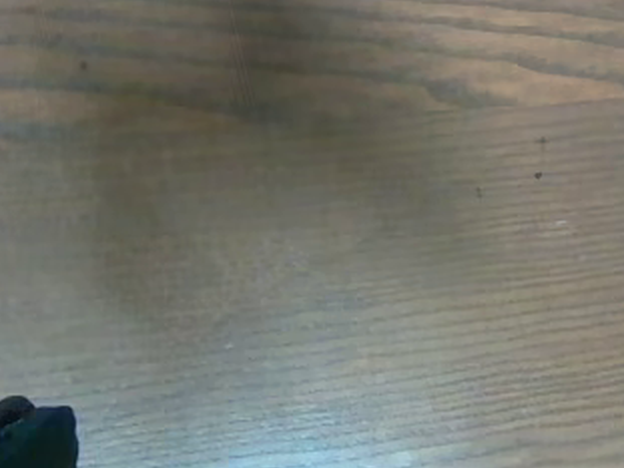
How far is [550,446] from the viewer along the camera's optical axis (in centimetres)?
25.5

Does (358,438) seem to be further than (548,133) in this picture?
No

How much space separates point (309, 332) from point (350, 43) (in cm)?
11.8

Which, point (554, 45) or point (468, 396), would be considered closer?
point (468, 396)

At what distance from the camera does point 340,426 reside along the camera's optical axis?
0.24 metres

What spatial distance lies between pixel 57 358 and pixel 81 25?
0.403 feet

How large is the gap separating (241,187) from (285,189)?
0.02 metres

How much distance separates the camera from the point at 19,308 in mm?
234

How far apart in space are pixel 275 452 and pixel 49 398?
0.264 feet

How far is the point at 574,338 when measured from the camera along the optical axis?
0.26 metres

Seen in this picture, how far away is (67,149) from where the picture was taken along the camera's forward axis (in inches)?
9.58

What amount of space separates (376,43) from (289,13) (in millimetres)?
37

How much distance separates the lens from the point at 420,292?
0.26 metres

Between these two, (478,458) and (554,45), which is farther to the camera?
(554,45)

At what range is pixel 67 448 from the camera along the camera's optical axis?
0.10 meters

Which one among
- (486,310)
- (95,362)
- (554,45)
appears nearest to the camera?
(95,362)

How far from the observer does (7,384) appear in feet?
0.76

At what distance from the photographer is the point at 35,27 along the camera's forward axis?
0.812 feet

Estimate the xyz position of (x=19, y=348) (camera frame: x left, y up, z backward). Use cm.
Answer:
(10.0, -3.9, -23.3)

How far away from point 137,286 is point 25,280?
3.8 centimetres

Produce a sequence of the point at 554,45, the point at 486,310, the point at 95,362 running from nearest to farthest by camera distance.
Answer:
the point at 95,362 < the point at 486,310 < the point at 554,45

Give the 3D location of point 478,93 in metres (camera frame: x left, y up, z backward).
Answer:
(-0.071, 0.060, -0.270)

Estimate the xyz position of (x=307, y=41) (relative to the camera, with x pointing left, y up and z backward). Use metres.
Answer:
(0.001, 0.078, -0.262)
